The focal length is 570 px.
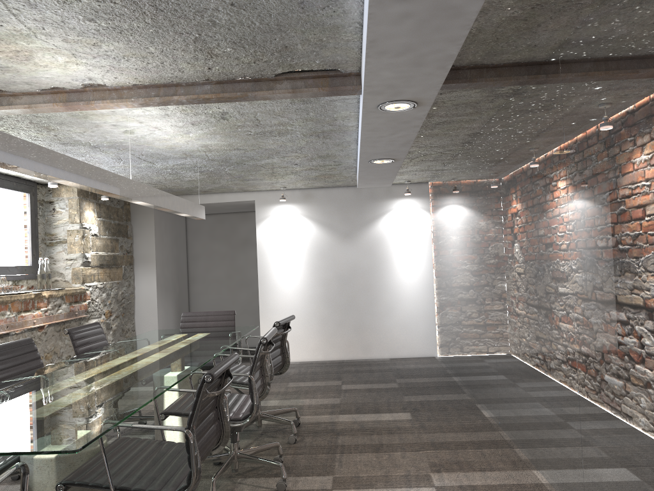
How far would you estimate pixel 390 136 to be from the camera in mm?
3670

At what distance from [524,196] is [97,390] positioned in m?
2.41

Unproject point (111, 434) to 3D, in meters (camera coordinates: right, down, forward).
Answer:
(-1.62, 1.42, 4.25)

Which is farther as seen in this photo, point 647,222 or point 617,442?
point 617,442

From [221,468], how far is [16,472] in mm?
1163

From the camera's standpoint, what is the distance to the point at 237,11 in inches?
81.9

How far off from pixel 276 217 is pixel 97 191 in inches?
167

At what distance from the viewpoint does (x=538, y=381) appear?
10.1 ft

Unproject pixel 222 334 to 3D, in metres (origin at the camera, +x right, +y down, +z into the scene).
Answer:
(-0.79, 0.67, 4.26)

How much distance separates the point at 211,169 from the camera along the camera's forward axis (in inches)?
212

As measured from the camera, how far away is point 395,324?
699 cm

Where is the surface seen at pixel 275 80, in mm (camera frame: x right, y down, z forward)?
(-259, -827, 2848)

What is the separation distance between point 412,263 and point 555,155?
4.36 meters

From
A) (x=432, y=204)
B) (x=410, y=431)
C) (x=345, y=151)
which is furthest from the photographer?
(x=432, y=204)

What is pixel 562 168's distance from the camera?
2608 millimetres

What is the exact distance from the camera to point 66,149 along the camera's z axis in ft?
14.0

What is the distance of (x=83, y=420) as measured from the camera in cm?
196

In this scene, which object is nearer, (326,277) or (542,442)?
(542,442)

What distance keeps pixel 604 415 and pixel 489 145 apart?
7.05 feet

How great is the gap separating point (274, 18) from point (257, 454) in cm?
268

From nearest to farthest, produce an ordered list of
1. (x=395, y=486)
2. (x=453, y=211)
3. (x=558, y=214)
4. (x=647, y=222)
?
(x=647, y=222) < (x=558, y=214) < (x=395, y=486) < (x=453, y=211)

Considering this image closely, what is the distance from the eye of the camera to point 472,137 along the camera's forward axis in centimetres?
446

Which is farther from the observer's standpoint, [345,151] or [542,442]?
[345,151]
